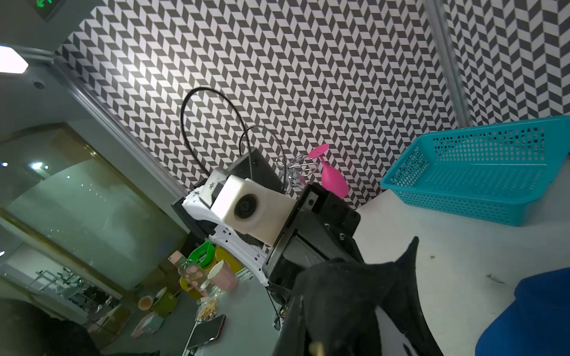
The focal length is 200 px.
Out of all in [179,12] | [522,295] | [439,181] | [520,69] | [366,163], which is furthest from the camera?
[366,163]

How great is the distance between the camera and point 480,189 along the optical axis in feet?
1.741

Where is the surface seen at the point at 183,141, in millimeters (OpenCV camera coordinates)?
(-373, -134, 682)

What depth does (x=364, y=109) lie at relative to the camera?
68.2cm

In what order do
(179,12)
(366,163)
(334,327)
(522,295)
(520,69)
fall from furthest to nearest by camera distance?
(366,163) > (179,12) > (520,69) > (522,295) > (334,327)

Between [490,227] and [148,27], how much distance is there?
980 millimetres

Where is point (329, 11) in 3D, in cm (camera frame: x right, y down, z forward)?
(10.4, -45.2, 56.2)

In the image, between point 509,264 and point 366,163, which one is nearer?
point 509,264

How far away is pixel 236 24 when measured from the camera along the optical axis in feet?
1.845

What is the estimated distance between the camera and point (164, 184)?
695 mm

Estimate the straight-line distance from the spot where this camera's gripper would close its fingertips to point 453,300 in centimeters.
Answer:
45.0

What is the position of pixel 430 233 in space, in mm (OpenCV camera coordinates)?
(356, 121, 516)

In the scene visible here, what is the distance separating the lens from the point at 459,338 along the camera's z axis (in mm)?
341

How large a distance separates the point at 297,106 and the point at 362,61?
0.237 metres

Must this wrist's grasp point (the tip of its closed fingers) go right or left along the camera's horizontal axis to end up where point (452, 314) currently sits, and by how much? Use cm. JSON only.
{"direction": "right", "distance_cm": 29.2}

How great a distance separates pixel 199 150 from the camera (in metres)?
0.697

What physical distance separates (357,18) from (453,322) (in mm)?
720

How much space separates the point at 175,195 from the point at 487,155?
1.002 meters

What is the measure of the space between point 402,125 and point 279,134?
439 millimetres

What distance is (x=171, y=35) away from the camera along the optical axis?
1.843ft

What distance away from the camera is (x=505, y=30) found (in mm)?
455

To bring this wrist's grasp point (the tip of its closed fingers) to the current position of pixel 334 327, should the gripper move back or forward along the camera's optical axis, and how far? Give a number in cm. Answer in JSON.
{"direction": "back", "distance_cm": 2.9}

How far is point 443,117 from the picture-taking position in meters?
0.713

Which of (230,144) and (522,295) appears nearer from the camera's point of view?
(522,295)

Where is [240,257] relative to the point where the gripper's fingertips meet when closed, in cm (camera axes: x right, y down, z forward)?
(-12.6, 11.1, 37.3)

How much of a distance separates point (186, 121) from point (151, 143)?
149 millimetres

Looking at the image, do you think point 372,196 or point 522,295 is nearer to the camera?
point 522,295
